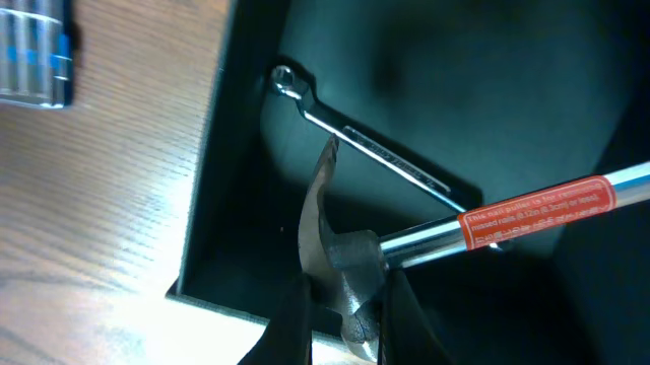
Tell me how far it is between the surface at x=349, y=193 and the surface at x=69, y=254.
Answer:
186 mm.
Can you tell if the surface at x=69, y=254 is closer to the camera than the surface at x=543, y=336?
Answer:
Nope.
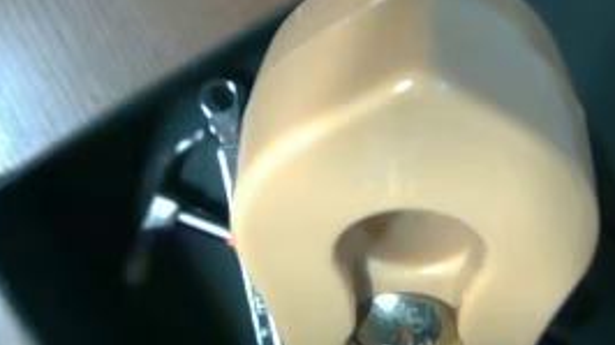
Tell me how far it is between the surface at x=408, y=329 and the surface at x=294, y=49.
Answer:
29 mm.
